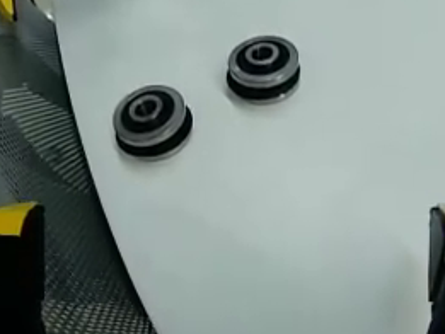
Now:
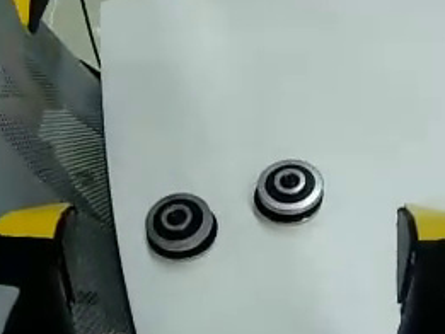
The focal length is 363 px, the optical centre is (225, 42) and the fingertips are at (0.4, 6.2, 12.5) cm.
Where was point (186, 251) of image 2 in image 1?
[159, 144]
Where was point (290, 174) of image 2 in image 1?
[262, 47]
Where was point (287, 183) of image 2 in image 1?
[259, 55]
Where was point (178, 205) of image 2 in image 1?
[146, 96]
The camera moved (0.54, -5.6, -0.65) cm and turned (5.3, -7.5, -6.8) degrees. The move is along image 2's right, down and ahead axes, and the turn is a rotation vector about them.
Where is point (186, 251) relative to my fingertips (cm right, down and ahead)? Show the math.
Same point in image 1: (159, 144)
Lens distortion: too large to triangulate
Depth ≈ 18.6 cm
Right of the camera ≈ -2.3 cm
Down from the camera ≈ 12.2 cm
From the fingertips = (right, down, depth) - fingertips = (-2.3, 12.2, 18.6) - (0.4, 6.2, 12.5) = (-2.7, 6.0, 6.1) cm
Between the fingers? no
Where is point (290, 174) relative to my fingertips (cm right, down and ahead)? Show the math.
Same point in image 1: (262, 47)
Lens distortion: too large to triangulate
Depth ≈ 21.6 cm
Right of the camera ≈ 4.1 cm
Down from the camera ≈ 8.4 cm
From the fingertips = (right, down, depth) - fingertips = (4.1, 8.4, 21.6) - (0.4, 6.2, 12.5) = (3.7, 2.2, 9.1) cm
Between the fingers? no
